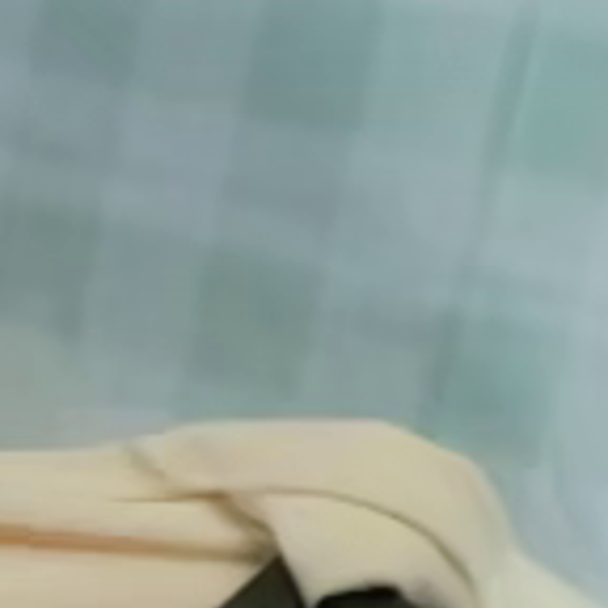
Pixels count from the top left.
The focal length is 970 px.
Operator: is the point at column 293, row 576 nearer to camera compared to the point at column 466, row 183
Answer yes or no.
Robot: yes
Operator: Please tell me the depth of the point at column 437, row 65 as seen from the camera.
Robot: 289 millimeters
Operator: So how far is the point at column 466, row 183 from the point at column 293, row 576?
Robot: 151 millimeters
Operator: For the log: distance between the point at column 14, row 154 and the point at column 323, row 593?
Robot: 186 millimeters
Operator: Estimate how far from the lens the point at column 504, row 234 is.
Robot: 287 millimeters
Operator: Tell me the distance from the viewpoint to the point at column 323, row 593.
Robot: 171 millimeters
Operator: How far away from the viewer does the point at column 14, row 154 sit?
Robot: 300 millimeters
